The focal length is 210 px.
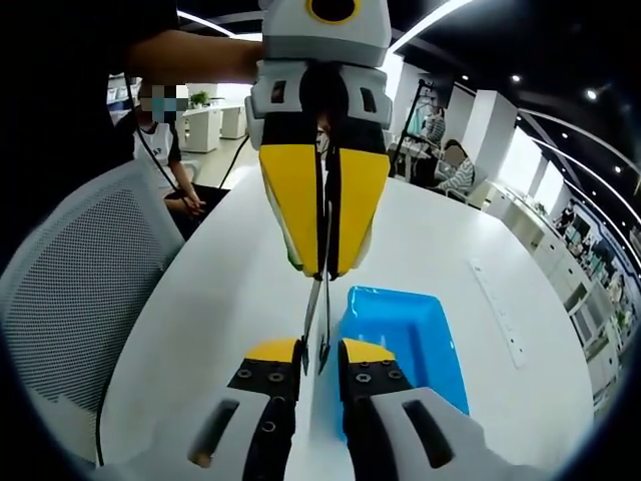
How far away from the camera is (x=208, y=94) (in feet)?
8.317

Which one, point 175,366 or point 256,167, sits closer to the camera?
point 175,366

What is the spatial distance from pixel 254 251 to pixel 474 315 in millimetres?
392

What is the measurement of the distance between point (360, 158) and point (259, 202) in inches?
15.07

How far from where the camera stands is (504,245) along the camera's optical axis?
1.905ft

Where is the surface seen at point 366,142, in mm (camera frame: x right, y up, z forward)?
(19, 43, 80)

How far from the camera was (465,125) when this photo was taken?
118.96 inches

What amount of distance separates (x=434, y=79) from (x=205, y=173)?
8.539 feet

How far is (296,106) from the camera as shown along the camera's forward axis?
8.2 cm

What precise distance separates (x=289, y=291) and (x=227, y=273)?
0.293ft

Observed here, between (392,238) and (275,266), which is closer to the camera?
(275,266)

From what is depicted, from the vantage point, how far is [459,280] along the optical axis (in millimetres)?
361

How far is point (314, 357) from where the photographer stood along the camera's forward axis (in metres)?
0.204

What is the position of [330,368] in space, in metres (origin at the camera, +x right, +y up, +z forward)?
(0.009, -0.131, 0.197)

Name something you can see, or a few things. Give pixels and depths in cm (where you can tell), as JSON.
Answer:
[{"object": "container", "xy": [401, 332], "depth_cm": 24.5}, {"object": "metal tweezers", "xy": [311, 306]}, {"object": "mesh chair", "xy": [70, 291]}]

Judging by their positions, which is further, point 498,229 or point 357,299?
point 498,229

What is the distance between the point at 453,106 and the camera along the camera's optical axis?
2875mm

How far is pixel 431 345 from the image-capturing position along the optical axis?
212 mm
